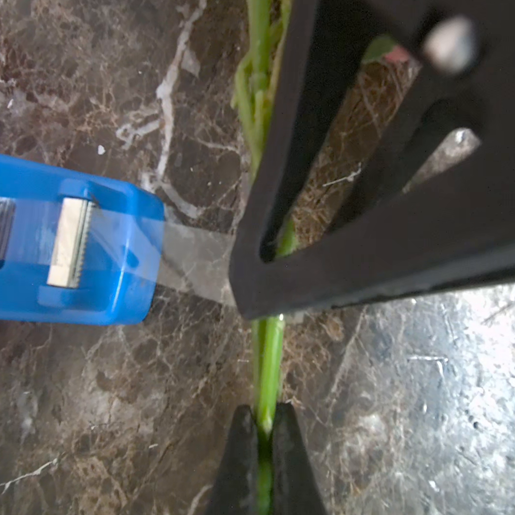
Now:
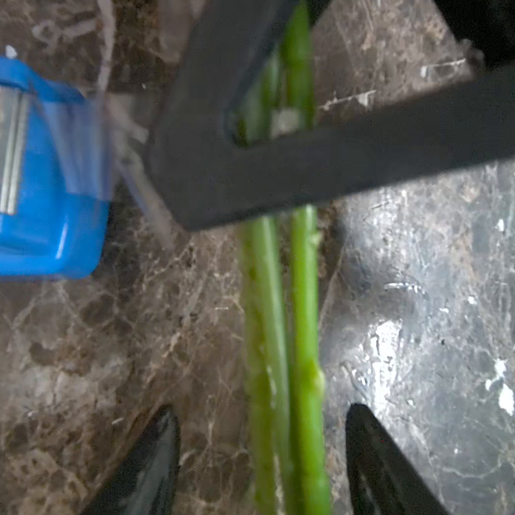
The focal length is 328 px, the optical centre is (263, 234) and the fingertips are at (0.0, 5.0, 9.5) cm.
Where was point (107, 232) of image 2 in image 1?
[156, 288]
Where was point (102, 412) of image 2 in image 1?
[142, 436]
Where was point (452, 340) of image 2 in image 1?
[487, 424]
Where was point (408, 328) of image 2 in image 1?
[431, 403]
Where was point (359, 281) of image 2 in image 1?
[378, 348]
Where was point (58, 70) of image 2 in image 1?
[131, 161]
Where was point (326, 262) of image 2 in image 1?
[344, 327]
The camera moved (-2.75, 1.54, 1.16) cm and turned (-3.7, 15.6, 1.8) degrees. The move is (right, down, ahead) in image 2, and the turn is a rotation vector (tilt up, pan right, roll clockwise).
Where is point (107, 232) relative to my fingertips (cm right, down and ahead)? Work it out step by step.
Same point in image 1: (156, 288)
Lens distortion: small
Corrected for the turn = (156, 288) rotated by (3.7, -15.6, -1.8) degrees = (48, 278)
Shift in x = 48 − 107 = -59 px
Pixels from centre = 48 − 263 = -215 px
Depth = (focal length × move right − pixels from centre × move ahead) / shift = (328 × (-2.75) − (-215) × 1.16) / (-59) = (-902 − (-249.4)) / (-59) = -652.6 / (-59) = 11.1 cm
Right of the camera = (x − centre x) × depth / focal length = (107 − 263) × 11.1 / 328 = -5.3 cm
Down from the camera = (y − centre y) × depth / focal length = (232 − 234) × 11.1 / 328 = -0.1 cm
Offset = (right, down, depth) − fingertips = (-5.3, -0.1, 11.1) − (0.0, 5.0, 9.5) = (-5.3, -5.1, 1.6) cm
Between the fingers? no
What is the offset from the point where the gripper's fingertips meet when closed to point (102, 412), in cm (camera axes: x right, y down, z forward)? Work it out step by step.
Same point in image 1: (142, 436)
Lens distortion: small
Corrected for the turn = (142, 436) rotated by (3.7, -15.6, -1.8) degrees = (41, 441)
Shift in x = 41 − 102 = -61 px
Pixels from centre = 41 − 263 = -222 px
Depth = (focal length × move right − pixels from centre × move ahead) / shift = (328 × (-2.75) − (-222) × 1.16) / (-61) = (-902 − (-257.52)) / (-61) = -644.48 / (-61) = 10.6 cm
Right of the camera ≈ -5.2 cm
Down from the camera ≈ 5.4 cm
Offset = (right, down, depth) − fingertips = (-5.2, 5.4, 10.6) − (0.0, 5.0, 9.5) = (-5.2, 0.4, 1.1) cm
Between the fingers? no
